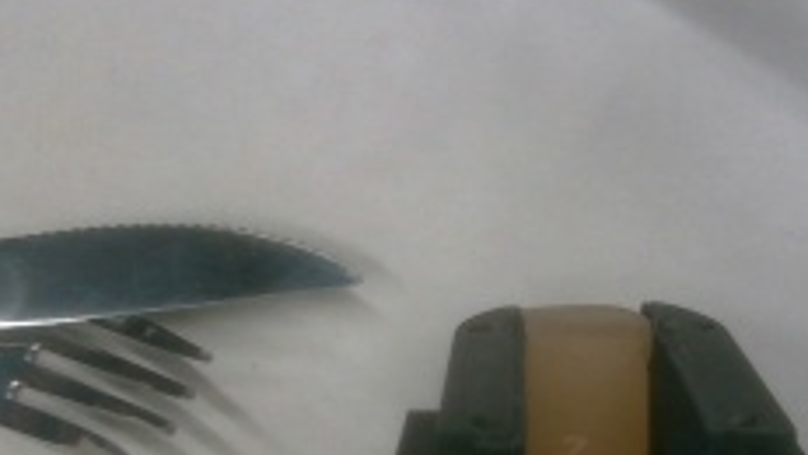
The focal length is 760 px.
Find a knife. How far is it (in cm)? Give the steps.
Pixel: (92, 271)
Edges: (57, 231), (67, 318)
Apparent size = sqrt((67 - 57)**2 + (318 - 231)**2) = 88 px
Actual size ~ 1.5 cm
Distance from the camera = focal length * actual size / apparent size = 760 * 1.5 / 88 = 13.0 cm
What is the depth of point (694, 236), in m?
0.125
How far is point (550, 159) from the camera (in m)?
0.130
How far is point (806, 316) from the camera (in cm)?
12.1
